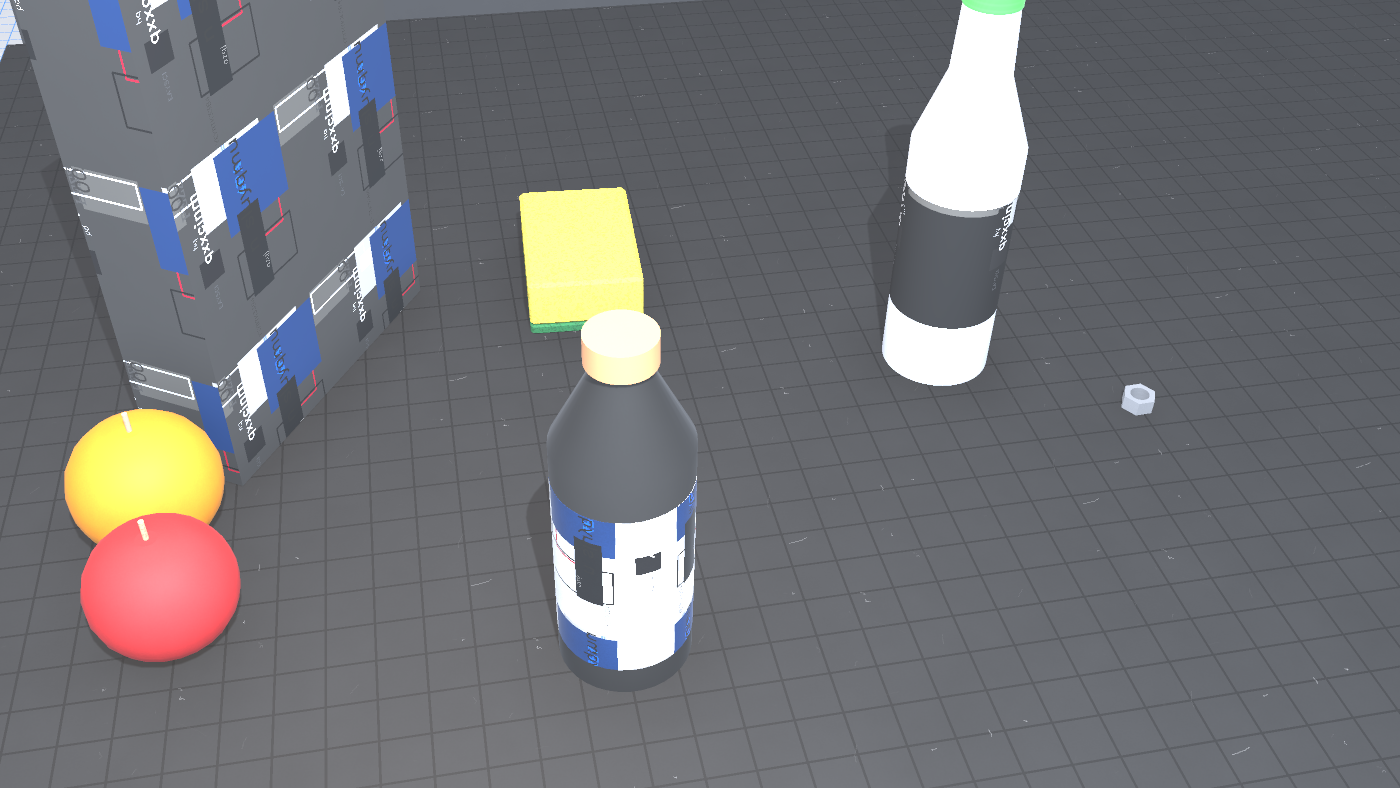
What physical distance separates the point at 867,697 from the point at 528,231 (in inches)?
14.22

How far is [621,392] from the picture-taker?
52.3 centimetres

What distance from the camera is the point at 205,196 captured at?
2.026 feet

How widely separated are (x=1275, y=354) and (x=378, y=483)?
0.514 meters

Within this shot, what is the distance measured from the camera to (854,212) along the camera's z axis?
91.6 cm

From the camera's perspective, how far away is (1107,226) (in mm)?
911

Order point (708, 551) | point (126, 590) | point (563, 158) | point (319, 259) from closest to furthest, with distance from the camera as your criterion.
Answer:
point (126, 590) → point (708, 551) → point (319, 259) → point (563, 158)

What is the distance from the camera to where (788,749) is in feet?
1.933

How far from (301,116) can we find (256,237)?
6.4 cm

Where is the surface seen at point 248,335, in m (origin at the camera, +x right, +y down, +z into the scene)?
(-0.220, -0.028, 0.675)

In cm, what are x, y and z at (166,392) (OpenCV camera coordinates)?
(-26.1, -0.1, 67.8)

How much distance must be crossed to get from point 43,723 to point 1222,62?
95.0 cm

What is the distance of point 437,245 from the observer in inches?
34.44

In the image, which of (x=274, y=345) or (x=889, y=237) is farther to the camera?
(x=889, y=237)

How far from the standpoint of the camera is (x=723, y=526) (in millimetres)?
690

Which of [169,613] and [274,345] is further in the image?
[274,345]

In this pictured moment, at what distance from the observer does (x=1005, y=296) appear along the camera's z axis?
2.780ft
